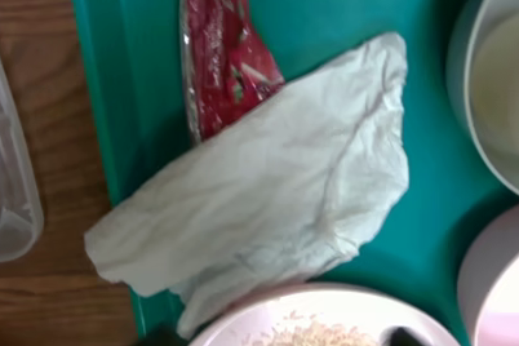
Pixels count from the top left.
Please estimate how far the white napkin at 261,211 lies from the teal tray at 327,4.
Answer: Around 10 cm.
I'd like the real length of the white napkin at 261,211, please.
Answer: It's 15 cm long.
